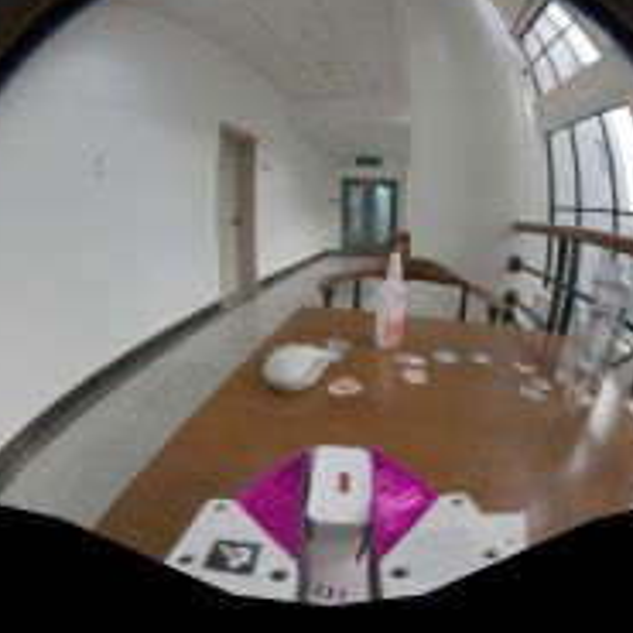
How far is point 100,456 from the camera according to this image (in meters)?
1.025

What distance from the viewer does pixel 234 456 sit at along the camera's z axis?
0.251 meters

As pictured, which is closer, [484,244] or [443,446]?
[443,446]

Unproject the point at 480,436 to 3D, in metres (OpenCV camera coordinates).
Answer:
(0.173, 0.124, 0.263)

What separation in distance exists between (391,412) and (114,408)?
1749 millimetres

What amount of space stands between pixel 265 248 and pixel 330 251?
3247mm

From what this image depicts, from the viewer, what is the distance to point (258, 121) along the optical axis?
3.470 metres

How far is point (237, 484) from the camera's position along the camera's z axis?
21.9 cm

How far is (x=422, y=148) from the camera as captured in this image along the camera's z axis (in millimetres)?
1457

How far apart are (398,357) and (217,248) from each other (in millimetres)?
3005

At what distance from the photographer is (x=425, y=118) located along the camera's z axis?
4.493 ft

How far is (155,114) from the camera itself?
5.710ft

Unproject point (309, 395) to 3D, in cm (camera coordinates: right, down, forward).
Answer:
(-0.9, 9.5, 35.4)

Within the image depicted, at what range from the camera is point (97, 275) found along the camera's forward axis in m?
1.580

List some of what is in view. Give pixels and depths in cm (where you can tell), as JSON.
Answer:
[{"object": "white charger block", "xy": [340, 501], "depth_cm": 11.4}, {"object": "clear glass", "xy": [590, 357]}, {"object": "long wooden table", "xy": [460, 432], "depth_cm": 27.2}]

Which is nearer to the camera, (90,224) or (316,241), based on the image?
(90,224)

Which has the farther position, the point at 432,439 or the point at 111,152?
the point at 111,152

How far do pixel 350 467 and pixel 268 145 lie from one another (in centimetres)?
464.6
